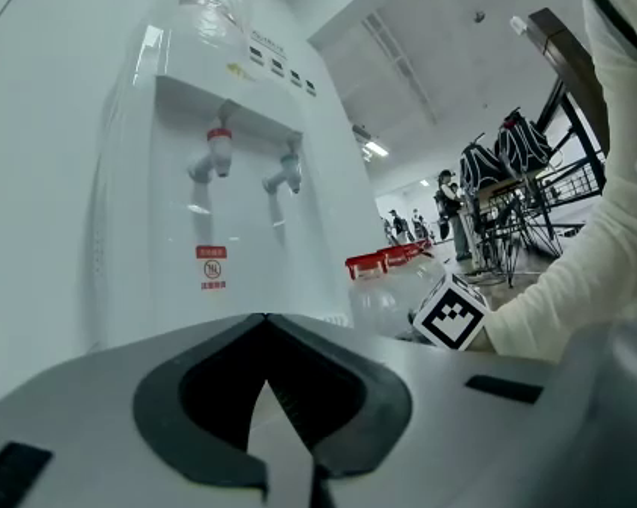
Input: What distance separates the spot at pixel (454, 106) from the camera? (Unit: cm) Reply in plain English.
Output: It's roughly 477 cm from the lens.
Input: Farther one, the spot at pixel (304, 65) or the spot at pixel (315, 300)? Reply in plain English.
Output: I think the spot at pixel (304, 65).
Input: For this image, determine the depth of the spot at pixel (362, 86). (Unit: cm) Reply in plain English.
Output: 346 cm, roughly.
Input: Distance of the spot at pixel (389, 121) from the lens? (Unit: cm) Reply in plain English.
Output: It's 480 cm away.
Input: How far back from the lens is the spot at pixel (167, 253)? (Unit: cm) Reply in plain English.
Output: I'd say 18 cm.
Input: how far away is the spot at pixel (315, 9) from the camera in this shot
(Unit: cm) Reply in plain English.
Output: Estimated at 122 cm.
